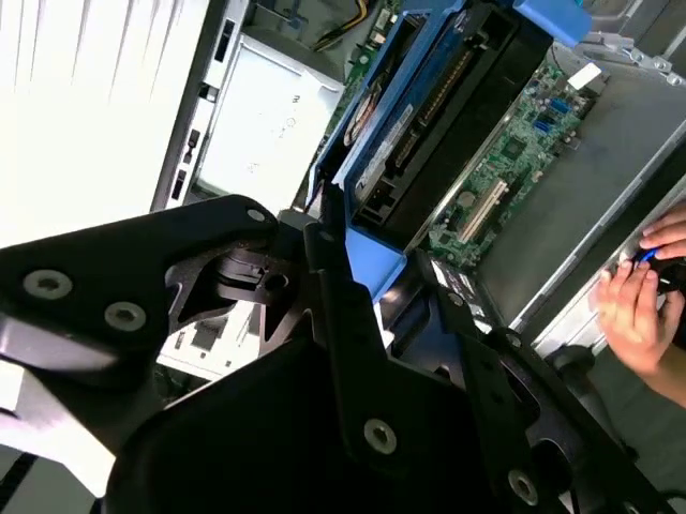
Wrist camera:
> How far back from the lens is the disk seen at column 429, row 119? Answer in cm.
12.8
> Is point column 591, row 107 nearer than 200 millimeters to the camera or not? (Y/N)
N.
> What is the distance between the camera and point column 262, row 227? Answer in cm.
10.5
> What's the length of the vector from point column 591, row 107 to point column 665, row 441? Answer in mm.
2250
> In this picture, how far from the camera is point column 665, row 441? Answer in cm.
198.5
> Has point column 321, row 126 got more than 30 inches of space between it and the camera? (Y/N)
N.
